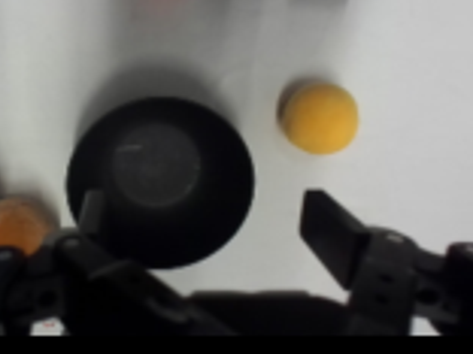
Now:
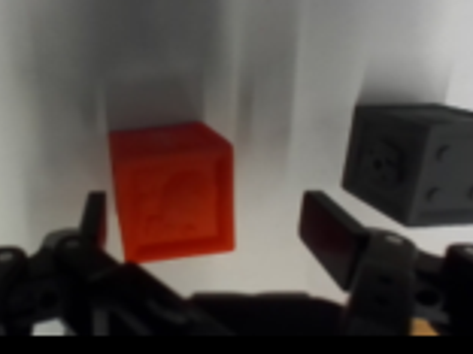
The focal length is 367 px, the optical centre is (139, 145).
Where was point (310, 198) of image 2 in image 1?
on the gripper
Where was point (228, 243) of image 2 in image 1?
out of view
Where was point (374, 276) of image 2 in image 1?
on the gripper
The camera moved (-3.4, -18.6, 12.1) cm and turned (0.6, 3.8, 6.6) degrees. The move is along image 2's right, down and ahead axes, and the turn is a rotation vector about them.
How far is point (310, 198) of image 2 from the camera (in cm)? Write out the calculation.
In image 1: it moves with the camera, so can't triangulate
Depth ≈ 15.0 cm
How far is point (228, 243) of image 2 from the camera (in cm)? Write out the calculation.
In image 1: out of view, so can't triangulate
Depth ≈ 18.0 cm
